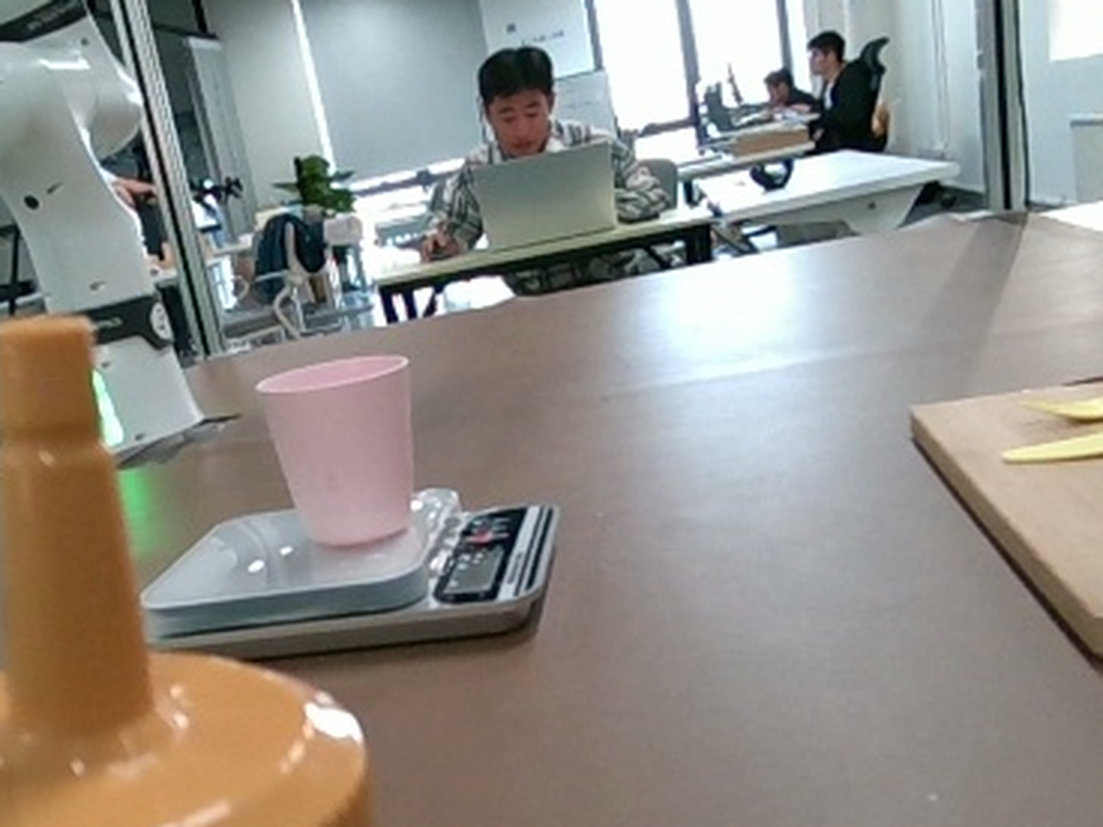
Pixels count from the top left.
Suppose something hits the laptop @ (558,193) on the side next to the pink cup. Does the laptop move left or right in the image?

right

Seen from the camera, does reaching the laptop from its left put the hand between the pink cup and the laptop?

yes

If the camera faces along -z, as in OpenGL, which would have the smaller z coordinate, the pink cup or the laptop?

the laptop

